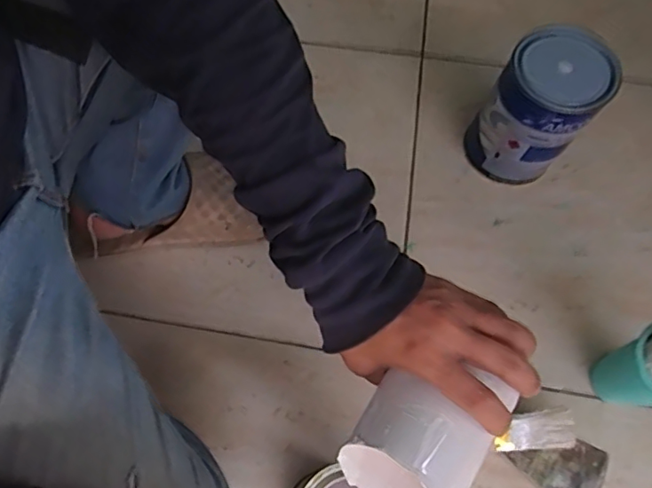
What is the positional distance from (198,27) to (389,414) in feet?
0.811

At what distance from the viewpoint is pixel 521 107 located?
57.3cm

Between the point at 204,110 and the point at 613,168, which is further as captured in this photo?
the point at 613,168

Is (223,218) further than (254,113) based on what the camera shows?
Yes

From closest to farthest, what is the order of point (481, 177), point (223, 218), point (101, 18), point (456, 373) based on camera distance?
point (101, 18)
point (456, 373)
point (223, 218)
point (481, 177)

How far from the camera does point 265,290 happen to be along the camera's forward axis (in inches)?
22.04

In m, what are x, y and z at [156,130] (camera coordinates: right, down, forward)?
(-0.156, -0.103, 0.480)

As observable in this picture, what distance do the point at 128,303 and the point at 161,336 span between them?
51mm

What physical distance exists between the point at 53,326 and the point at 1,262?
60mm

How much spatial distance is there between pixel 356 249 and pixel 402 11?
53.5 centimetres

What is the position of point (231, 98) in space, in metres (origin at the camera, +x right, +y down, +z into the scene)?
(-0.055, -0.081, 0.306)

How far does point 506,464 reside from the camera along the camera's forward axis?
52.2cm

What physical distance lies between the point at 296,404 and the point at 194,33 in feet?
1.190

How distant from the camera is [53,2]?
34.0cm

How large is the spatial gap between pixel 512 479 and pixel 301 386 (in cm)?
21.4

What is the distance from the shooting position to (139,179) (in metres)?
0.490

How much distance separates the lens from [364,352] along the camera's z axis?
0.350 meters

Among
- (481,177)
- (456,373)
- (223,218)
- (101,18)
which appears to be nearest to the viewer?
(101,18)

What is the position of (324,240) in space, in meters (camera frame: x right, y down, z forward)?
(-0.003, -0.001, 0.327)

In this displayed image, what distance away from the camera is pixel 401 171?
0.669 meters

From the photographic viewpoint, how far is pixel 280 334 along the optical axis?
0.543m

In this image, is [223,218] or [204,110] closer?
[204,110]

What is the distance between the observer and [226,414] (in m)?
0.509
